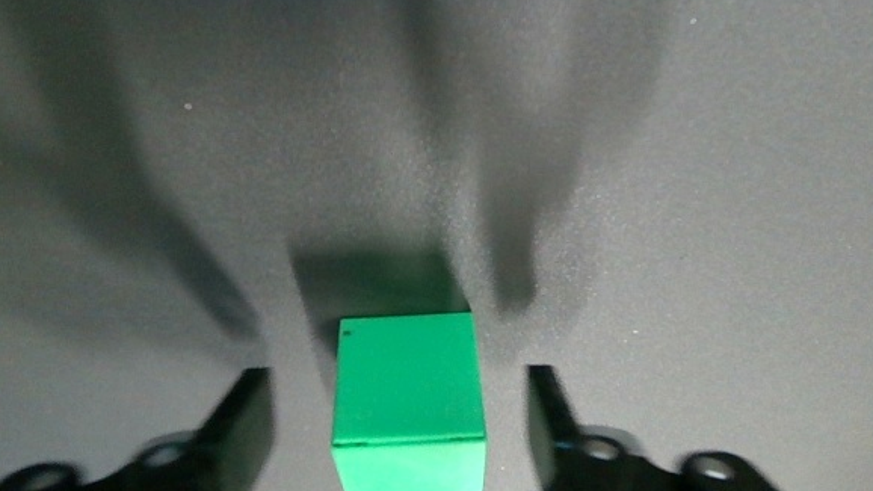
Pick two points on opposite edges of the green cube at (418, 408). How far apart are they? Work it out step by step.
Actual size ≈ 3.4 cm
Edges: (333, 413), (483, 405)
Apparent size = √((483 − 333)² + (413 − 405)²) = 150 px
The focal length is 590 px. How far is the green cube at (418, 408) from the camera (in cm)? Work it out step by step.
Depth = focal length × actual size ÷ apparent size = 590 × 3.4 ÷ 150 = 13.4 cm
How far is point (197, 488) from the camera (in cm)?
9.9
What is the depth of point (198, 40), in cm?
9.5
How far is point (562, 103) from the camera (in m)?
0.108
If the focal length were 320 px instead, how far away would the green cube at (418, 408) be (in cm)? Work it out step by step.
Depth = focal length × actual size ÷ apparent size = 320 × 3.4 ÷ 150 = 7.3 cm
